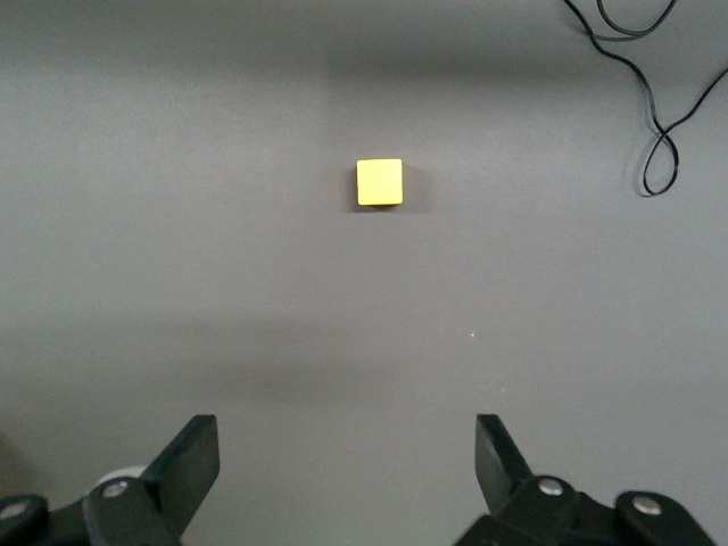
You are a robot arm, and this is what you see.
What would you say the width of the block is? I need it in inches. approx. 2.0 inches
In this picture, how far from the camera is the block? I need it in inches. approx. 19.5 inches
